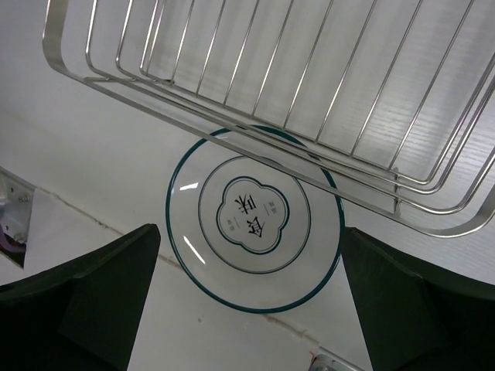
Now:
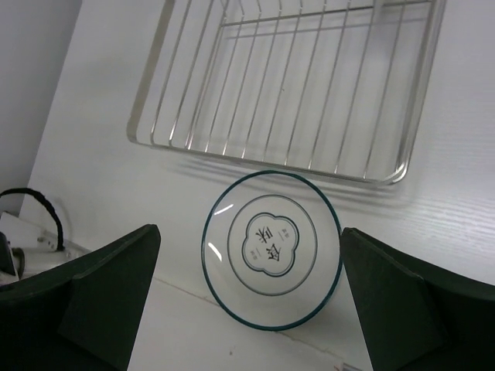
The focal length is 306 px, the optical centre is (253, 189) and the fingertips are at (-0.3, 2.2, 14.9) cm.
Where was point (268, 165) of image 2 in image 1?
[259, 122]
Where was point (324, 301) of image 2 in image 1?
[314, 292]
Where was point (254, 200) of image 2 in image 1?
[235, 159]
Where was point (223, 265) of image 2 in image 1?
[192, 229]
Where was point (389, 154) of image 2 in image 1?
[429, 137]
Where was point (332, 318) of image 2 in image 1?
[316, 303]
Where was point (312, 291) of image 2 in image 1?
[299, 277]
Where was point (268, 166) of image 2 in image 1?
[258, 123]
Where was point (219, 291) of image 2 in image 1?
[185, 258]
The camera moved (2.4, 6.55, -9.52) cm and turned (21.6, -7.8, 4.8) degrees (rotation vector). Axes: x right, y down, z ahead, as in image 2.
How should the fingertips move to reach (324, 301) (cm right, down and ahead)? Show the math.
In image 1: (314, 292)
Lens distortion: small
With the camera's turn undone = (314, 292) rotated by (-21.6, 7.8, -4.8) degrees = (397, 447)
Shift in y = 447 − 301 = 146 px
Pixels from centre = 447 − 189 = 258 px
Depth = (focal length × move down − pixels from centre × move ahead) / shift = (306 × 6.55 − 258 × (-9.52)) / 146 = (2004.3 − (-2456.16)) / 146 = 4460.46 / 146 = 30.6 cm
Right of the camera ≈ 7.2 cm
Down from the camera ≈ 11.3 cm
Offset = (right, down, depth) − fingertips = (7.2, 11.3, 30.6) − (-0.3, 2.2, 14.9) = (7.5, 9.1, 15.7) cm
Would closing now pinch that exact spot? no
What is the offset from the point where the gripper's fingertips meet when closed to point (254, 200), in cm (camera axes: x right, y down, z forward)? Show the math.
In image 1: (235, 159)
Lens distortion: small
With the camera's turn undone = (235, 159) rotated by (-21.6, 7.8, -4.8) degrees = (280, 277)
Shift in y = 277 − 200 = 77 px
Pixels from centre = 277 − 189 = 88 px
Depth = (focal length × move down − pixels from centre × move ahead) / shift = (306 × 6.55 − 88 × (-9.52)) / 77 = (2004.3 − (-837.76)) / 77 = 2842.06 / 77 = 36.9 cm
Right of the camera = (x − centre x) × depth / focal length = (254 − 253) × 36.9 / 306 = 0.1 cm
Down from the camera = (y − centre y) × depth / focal length = (200 − 189) × 36.9 / 306 = 1.3 cm
Offset = (right, down, depth) − fingertips = (0.1, 1.3, 36.9) − (-0.3, 2.2, 14.9) = (0.4, -0.9, 22.0) cm
Would closing now pinch that exact spot? no
